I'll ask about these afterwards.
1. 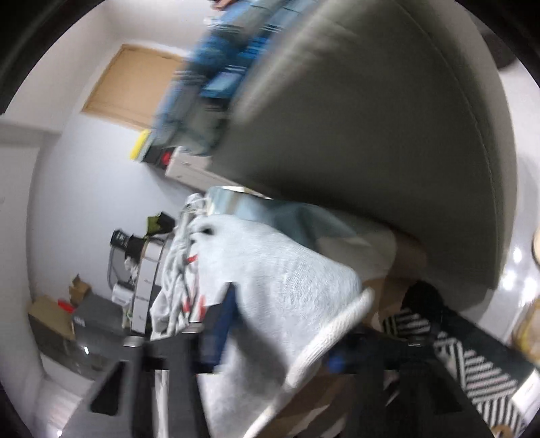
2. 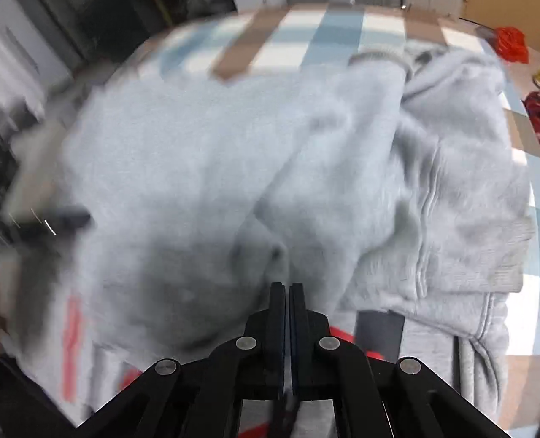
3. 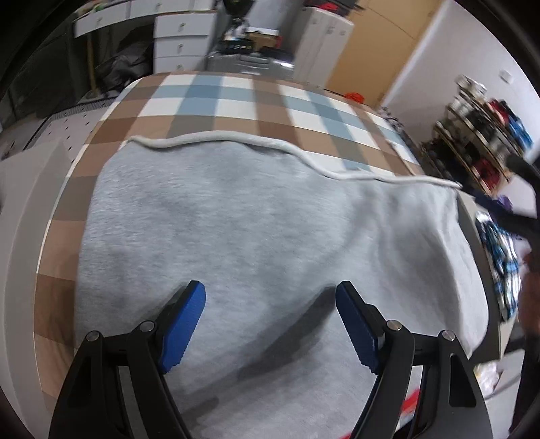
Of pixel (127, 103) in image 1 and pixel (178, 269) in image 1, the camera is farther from pixel (127, 103) in image 1.
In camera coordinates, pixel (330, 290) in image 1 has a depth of 0.08 m.
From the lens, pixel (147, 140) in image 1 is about 1.28 m away.
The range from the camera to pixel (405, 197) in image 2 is 0.14 m.
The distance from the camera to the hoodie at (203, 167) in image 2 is 0.17 m.
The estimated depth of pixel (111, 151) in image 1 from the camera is 1.41 m.
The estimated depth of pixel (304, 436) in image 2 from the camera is 0.11 m.
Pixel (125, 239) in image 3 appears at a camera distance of 0.12 m.
